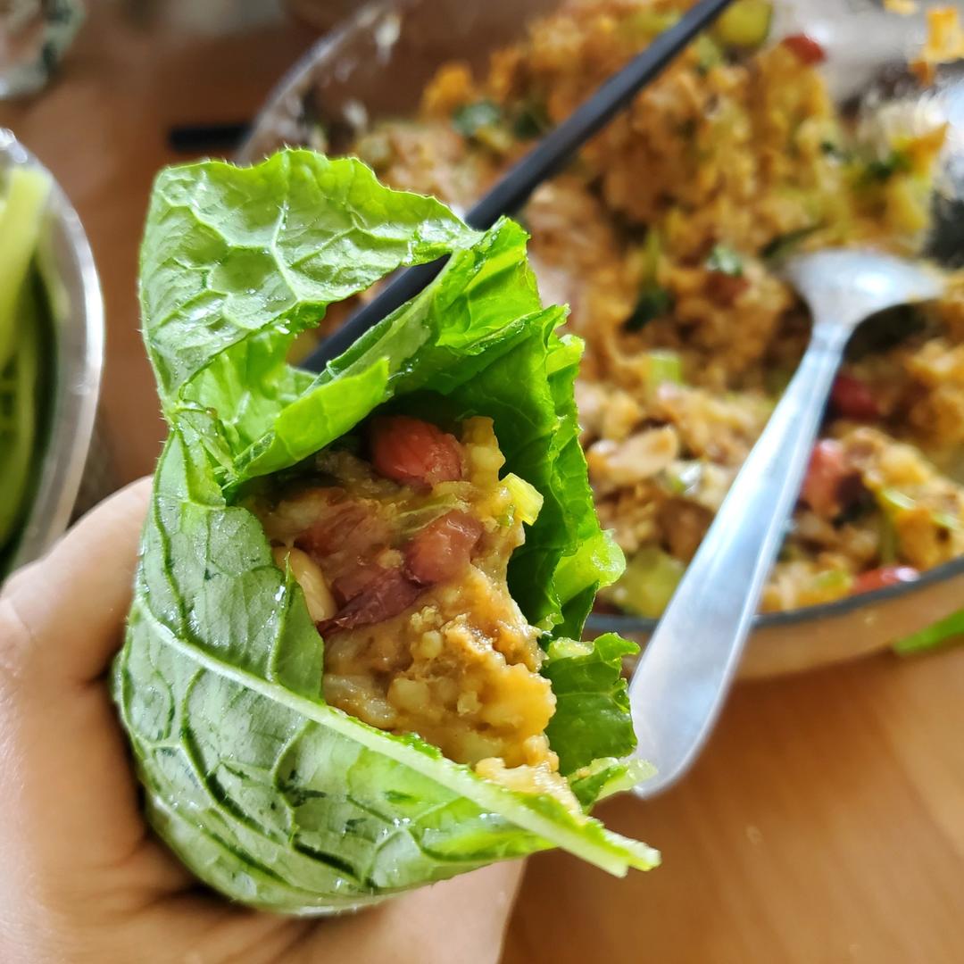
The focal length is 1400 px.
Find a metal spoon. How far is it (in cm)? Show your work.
Position in the image: (753, 519)
Endpoints: (637, 793), (868, 253)
Size in pixels = sqrt((868 - 637)^2 + (793 - 253)^2) = 587 px
Actual size ≈ 13.5 cm
Distance = focal length * actual size / size in pixels = 1400 * 13.5 / 587 = 32.2 cm
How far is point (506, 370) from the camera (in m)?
0.23
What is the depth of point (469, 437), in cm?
22.5
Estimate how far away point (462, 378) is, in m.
0.23
